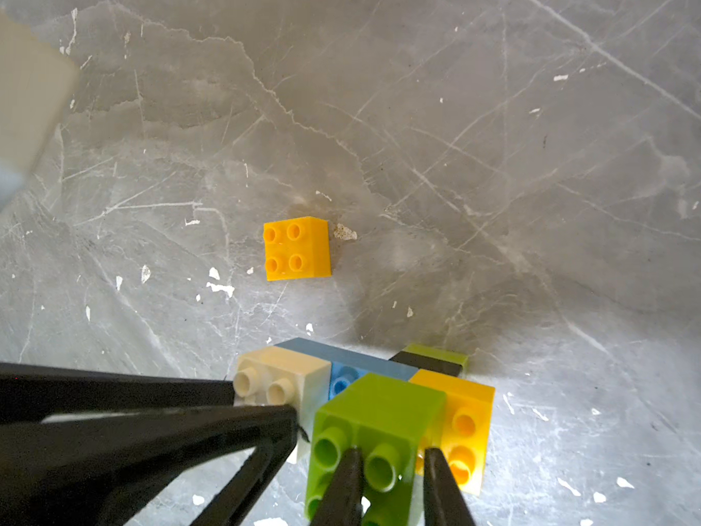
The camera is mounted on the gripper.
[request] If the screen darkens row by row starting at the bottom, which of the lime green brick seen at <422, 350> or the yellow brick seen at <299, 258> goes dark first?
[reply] the lime green brick
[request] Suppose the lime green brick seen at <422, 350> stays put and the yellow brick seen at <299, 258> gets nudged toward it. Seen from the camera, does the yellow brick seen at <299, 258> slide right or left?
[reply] right
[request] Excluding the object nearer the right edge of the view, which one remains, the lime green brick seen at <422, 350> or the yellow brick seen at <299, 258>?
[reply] the yellow brick
